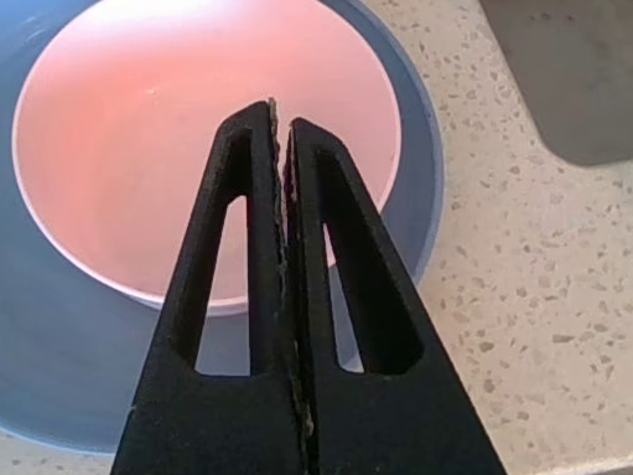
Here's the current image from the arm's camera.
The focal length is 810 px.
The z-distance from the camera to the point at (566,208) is 301 millimeters.
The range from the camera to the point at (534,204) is 300 millimeters.
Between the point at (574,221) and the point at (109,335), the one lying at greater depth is the point at (574,221).
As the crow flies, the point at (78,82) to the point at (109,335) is 86 millimeters.
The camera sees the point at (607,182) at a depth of 308 millimeters.
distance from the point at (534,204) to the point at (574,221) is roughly 14 millimeters
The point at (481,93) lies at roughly 318 millimeters from the camera.
